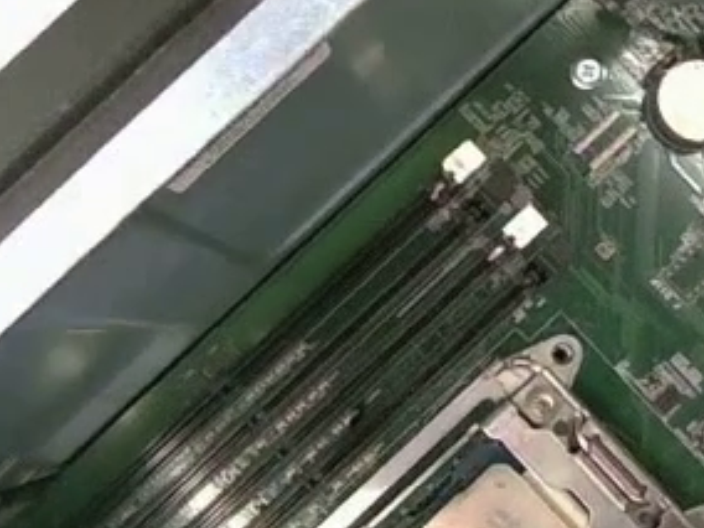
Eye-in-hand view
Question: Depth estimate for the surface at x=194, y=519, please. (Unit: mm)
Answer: ~240 mm

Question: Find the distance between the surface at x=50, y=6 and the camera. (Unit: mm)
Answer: ~280 mm

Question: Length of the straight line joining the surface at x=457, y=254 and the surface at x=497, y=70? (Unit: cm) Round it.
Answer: ~5 cm

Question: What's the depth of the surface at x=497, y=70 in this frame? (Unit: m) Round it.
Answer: ~0.24 m

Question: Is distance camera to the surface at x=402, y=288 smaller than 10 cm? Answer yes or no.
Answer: no

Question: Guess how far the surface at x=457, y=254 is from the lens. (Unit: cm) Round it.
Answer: ~24 cm

